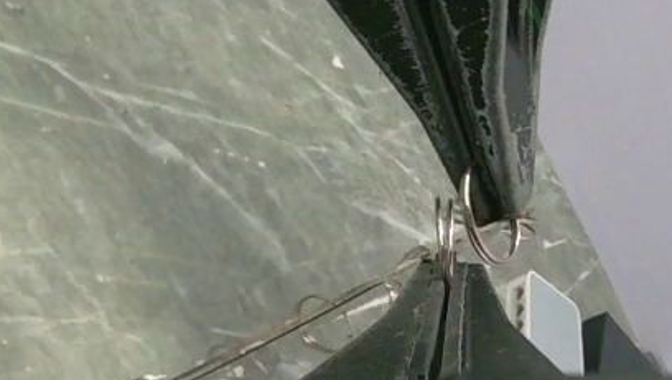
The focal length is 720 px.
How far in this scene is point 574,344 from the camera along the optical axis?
53.5cm

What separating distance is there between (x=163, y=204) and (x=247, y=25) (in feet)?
0.537

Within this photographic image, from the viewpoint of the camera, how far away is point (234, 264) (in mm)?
394

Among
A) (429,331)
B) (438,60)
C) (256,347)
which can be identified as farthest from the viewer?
(256,347)

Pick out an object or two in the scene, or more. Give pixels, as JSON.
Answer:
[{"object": "keyring", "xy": [490, 242]}]

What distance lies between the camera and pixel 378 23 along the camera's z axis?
0.480ft

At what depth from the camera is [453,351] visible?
9.3 cm

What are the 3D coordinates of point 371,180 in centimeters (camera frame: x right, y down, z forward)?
(2.6, -0.7, 50.3)

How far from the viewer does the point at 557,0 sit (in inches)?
27.86

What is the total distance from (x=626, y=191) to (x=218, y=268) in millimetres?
452

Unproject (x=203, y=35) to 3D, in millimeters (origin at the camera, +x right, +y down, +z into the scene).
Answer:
(-78, -94, 460)

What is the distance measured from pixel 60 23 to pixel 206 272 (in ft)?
0.482

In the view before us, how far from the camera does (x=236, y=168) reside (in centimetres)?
42.6

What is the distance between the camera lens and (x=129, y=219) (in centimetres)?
36.6

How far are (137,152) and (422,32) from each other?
27.1 centimetres

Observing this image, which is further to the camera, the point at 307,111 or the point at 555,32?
the point at 555,32

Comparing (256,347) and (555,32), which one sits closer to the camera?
(256,347)

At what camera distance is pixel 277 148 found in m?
0.457
